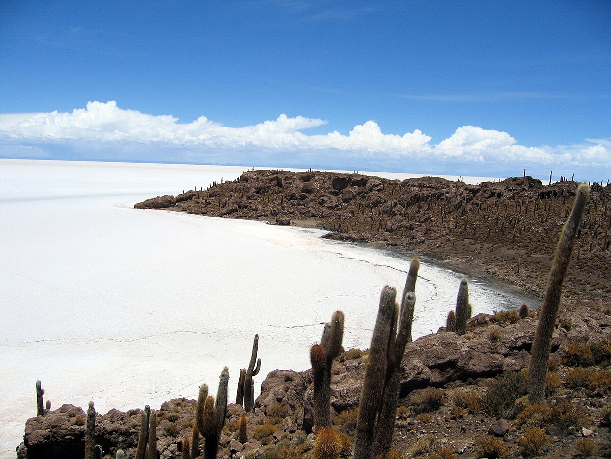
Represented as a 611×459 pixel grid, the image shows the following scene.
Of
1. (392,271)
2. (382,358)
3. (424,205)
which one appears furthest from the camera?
(424,205)

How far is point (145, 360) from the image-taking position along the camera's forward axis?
51.0 feet

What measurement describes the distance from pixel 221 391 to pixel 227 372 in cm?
37

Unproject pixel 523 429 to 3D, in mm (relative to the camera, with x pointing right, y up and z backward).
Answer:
(3775, -3458, -7168)

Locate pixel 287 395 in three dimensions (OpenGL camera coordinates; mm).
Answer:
(-493, -4520, -11297)

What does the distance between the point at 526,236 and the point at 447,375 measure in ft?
96.2

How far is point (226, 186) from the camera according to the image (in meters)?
63.0

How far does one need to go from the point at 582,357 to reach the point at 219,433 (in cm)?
845

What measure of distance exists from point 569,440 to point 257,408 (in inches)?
298

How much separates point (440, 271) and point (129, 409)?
76.3 feet

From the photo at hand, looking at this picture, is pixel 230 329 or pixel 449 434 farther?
pixel 230 329

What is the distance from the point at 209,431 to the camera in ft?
25.2

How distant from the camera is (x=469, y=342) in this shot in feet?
34.5

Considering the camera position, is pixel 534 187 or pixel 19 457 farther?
pixel 534 187

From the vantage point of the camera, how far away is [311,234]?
141 feet

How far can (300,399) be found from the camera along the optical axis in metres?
11.0

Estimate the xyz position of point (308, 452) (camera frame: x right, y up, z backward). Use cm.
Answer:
(7, -442, -822)

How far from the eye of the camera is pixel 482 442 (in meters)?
7.00

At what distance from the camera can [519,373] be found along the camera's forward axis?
905cm

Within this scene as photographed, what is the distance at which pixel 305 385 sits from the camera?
10.9 m

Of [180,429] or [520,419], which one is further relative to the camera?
[180,429]

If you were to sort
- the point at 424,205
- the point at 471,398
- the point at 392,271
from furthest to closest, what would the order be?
the point at 424,205
the point at 392,271
the point at 471,398

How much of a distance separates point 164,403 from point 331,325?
6.44m
